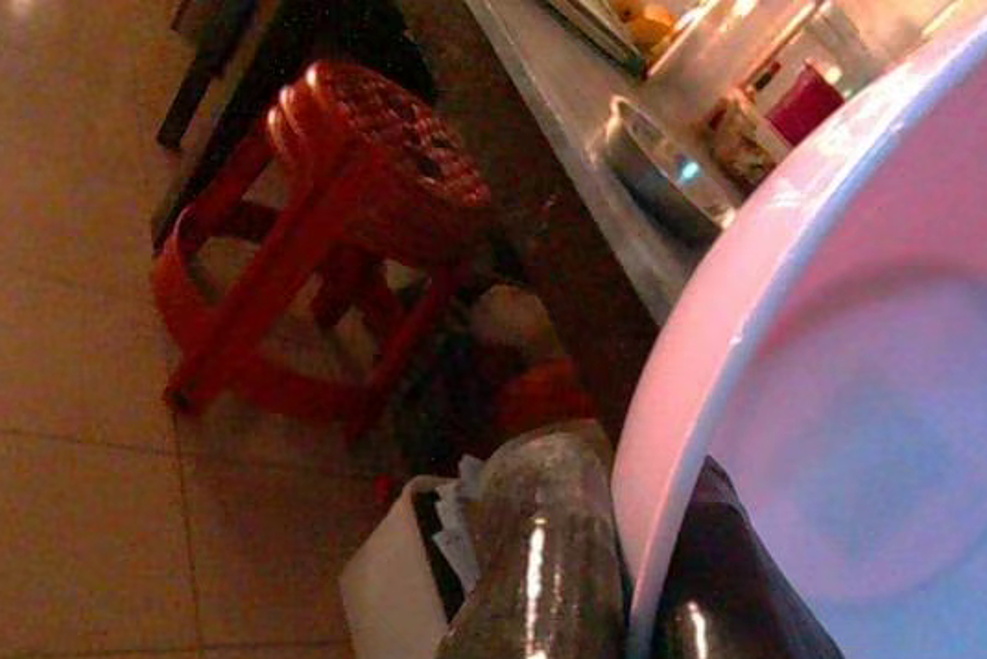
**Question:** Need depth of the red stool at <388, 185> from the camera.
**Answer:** Close to 86.8 cm.

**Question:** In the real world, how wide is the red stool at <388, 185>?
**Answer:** I'd put it at 36.0 cm.

